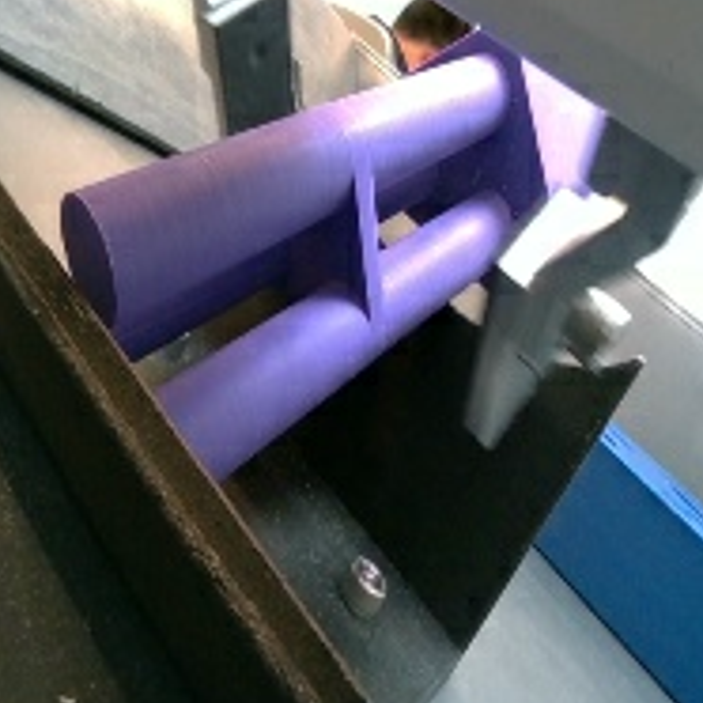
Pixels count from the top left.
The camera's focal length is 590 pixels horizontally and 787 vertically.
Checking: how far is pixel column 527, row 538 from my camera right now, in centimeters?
14.1 cm
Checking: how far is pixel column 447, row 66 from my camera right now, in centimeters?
14.2 cm
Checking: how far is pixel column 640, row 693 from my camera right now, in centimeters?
23.1 cm
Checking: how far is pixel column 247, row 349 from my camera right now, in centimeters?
10.6 cm
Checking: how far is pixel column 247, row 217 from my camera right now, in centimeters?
9.6 cm
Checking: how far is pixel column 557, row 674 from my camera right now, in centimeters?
19.4 cm
